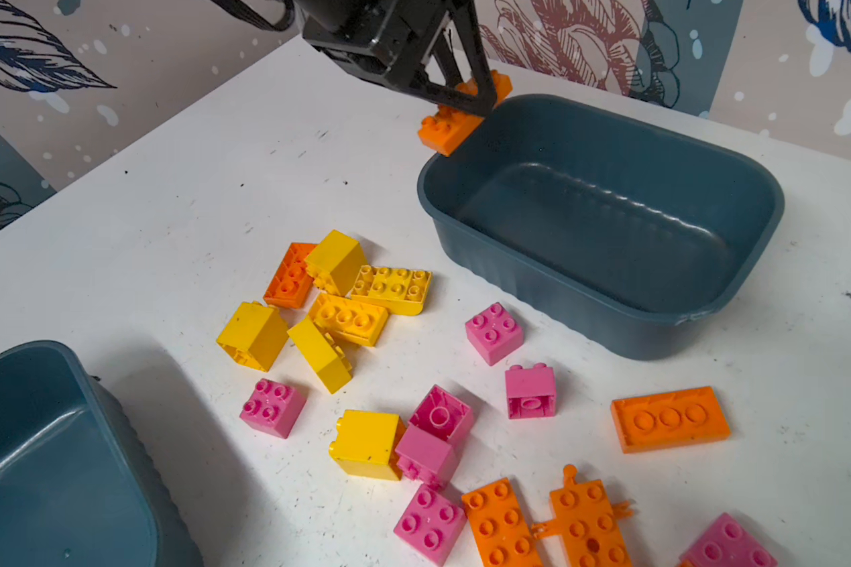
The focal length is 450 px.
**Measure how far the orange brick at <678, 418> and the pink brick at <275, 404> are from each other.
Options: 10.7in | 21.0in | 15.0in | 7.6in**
10.7in

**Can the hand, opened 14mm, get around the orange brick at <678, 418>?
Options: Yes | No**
No

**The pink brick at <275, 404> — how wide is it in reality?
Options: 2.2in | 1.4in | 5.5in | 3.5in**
1.4in

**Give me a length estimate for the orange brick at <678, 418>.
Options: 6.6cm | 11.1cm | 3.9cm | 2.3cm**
6.6cm

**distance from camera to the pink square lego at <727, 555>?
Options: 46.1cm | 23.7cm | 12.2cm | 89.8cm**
23.7cm

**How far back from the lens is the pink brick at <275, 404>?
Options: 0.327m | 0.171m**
0.327m

